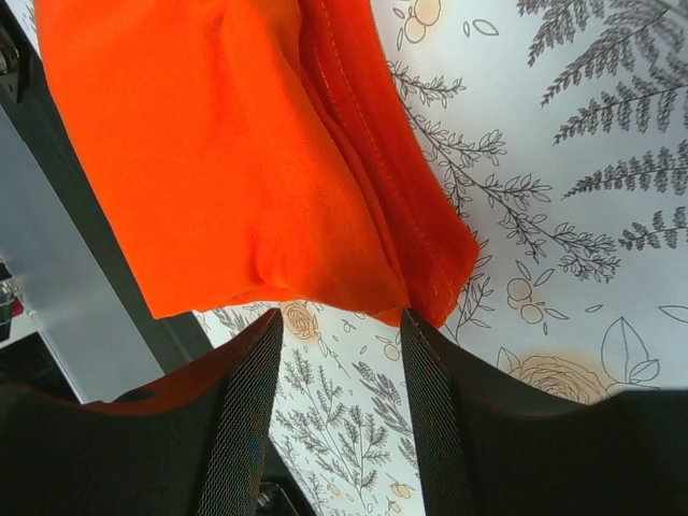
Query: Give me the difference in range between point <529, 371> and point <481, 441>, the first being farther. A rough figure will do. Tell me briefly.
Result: 4 inches, approximately.
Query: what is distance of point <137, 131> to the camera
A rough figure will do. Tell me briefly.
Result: Point <137, 131> sits about 8 inches away.
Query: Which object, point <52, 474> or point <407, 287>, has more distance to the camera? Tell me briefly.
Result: I think point <407, 287>.
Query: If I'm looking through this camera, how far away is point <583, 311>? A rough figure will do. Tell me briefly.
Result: It's 6 inches away.
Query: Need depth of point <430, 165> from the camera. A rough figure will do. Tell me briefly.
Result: Maybe 6 inches.
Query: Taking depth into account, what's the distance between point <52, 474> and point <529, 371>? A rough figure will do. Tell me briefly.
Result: 7 inches or so.
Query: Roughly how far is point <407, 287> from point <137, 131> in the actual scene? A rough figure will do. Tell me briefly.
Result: ~6 inches
